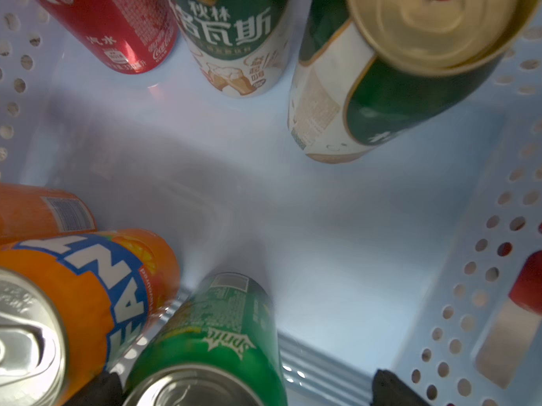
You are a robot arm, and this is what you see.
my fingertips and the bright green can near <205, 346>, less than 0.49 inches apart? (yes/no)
no
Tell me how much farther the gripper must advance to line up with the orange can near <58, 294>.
8 millimetres
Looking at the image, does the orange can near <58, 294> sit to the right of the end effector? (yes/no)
no
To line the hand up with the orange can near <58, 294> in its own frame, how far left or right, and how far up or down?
left by 64 millimetres; up by 31 millimetres
